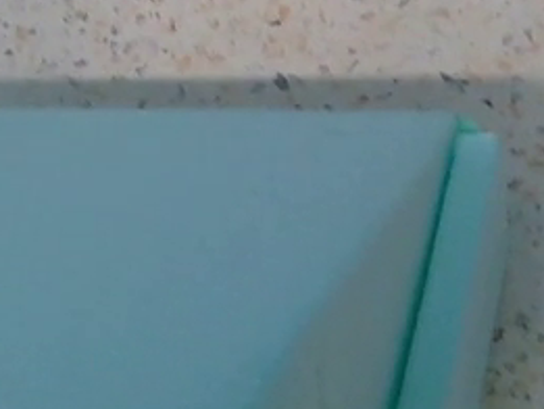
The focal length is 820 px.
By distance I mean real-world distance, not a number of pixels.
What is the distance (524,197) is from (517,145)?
11mm

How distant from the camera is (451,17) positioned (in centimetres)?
18.1

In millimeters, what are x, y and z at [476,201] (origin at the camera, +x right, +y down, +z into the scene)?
(35, 0, 138)

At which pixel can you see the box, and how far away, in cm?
(1, 314), 9.3 cm

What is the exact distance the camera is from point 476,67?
0.573 feet

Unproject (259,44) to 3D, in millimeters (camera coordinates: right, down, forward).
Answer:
(-3, -38, 199)

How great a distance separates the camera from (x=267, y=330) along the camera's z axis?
8.6 cm

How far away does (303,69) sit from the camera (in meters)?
0.192

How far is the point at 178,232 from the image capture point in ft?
0.357

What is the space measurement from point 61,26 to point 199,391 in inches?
6.70

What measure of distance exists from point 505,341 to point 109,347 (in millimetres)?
94

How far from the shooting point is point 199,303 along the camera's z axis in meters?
0.092

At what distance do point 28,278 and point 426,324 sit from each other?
59 millimetres

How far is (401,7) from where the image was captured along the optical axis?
187mm

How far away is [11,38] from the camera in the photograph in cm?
23.3
